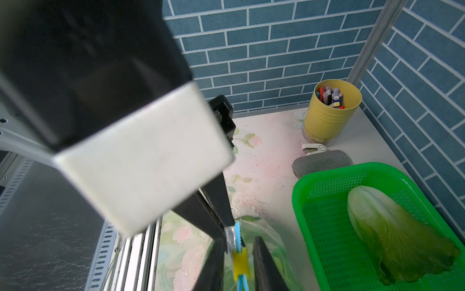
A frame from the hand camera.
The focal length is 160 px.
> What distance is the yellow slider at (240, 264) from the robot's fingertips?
0.010m
